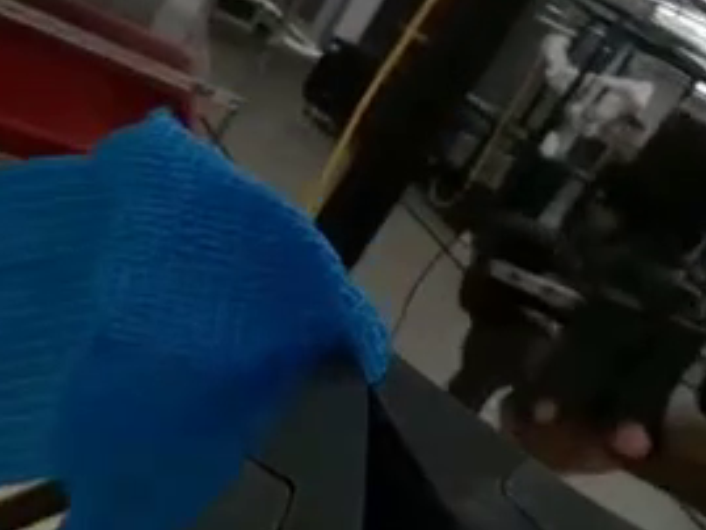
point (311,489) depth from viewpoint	0.07 m.
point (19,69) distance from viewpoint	1.91 m.
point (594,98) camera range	5.47 m.
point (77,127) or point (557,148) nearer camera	Point (77,127).
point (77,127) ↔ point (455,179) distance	4.12 m.
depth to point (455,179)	5.85 m.
